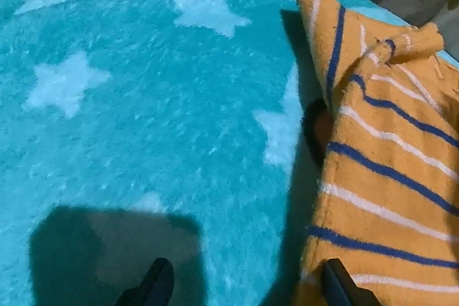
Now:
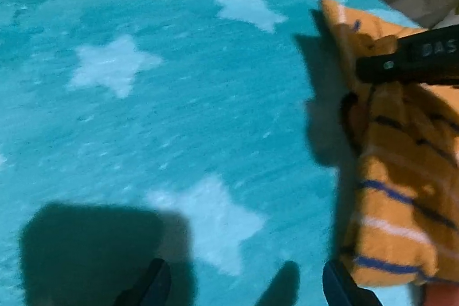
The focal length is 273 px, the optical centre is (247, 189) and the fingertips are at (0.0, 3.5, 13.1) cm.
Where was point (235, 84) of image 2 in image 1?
[183, 96]
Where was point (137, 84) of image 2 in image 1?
[84, 103]
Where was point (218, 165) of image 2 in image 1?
[157, 185]
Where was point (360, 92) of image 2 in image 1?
[329, 96]
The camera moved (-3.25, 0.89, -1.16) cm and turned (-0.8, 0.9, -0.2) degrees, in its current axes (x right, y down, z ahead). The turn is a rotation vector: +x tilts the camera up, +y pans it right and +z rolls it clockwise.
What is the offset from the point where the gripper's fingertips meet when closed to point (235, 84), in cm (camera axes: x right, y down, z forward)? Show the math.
Match in image 1: (183, 96)
Lens distortion: small
Without the rotation = (183, 96) rotated by (0.8, -0.9, 0.2) degrees = (178, 91)
Shift in x = 178 - 235 = -57 px
Pixels from centre = 178 - 247 = -69 px
Depth = (focal length * move right - pixels from centre * move ahead) / shift = (273 * (-3.25) - (-69) * (-1.16)) / (-57) = (-887.25 - 80.04) / (-57) = -967.29 / (-57) = 17.0 cm
Right of the camera: about -0.8 cm
Down from the camera: about -7.0 cm
Offset = (right, down, depth) - fingertips = (-0.8, -7.0, 17.0) - (0.0, 3.5, 13.1) = (-0.8, -10.5, 3.9) cm
Between the fingers? no
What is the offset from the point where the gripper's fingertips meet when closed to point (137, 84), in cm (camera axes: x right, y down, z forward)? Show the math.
Match in image 1: (84, 103)
Lens distortion: too large to triangulate
Depth: about 14.2 cm
Right of the camera: about -6.4 cm
Down from the camera: about -6.1 cm
Offset = (right, down, depth) - fingertips = (-6.4, -6.1, 14.2) - (0.0, 3.5, 13.1) = (-6.4, -9.6, 1.1) cm
Between the fingers? no
